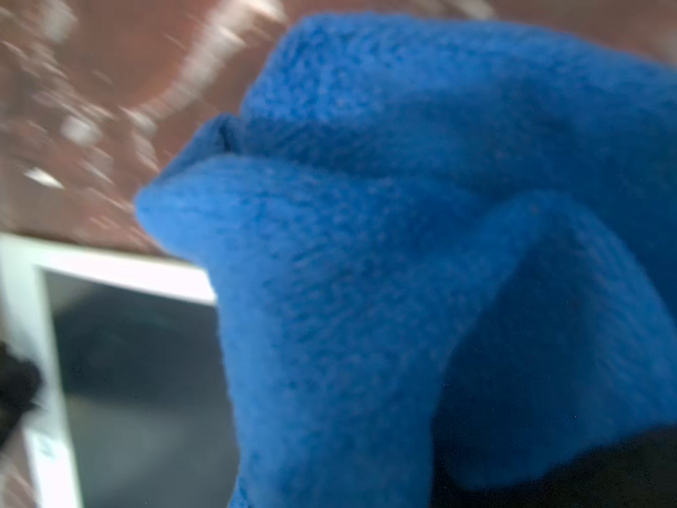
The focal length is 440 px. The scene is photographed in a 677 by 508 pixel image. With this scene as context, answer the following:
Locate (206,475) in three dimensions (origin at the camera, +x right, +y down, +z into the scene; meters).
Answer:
(-0.040, 0.062, 0.144)

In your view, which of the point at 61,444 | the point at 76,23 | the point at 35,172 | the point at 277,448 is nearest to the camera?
the point at 277,448

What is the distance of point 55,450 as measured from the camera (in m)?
0.187

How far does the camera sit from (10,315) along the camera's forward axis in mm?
181

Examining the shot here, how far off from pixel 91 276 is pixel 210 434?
62 mm

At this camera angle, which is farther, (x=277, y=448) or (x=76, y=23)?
(x=76, y=23)

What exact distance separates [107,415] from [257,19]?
0.136 metres

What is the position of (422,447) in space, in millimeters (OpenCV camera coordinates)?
(12, 25, 64)

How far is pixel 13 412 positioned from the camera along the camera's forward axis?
168 millimetres

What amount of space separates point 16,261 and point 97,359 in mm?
51

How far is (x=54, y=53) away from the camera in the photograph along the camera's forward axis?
134 millimetres

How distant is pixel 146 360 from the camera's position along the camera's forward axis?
5.73 inches

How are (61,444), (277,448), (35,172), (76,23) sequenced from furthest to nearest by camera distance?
1. (61,444)
2. (35,172)
3. (76,23)
4. (277,448)

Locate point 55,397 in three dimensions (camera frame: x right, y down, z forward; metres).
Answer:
(-0.107, 0.049, 0.177)

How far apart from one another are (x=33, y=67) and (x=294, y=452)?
0.478 ft

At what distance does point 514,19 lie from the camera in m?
0.074

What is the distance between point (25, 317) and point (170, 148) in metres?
0.104

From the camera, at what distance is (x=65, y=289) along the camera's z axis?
0.521 ft

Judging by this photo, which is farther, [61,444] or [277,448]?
[61,444]

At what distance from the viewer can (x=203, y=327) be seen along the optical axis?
129mm

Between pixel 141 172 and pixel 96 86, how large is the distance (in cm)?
2.8

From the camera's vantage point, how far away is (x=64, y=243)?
0.154 metres
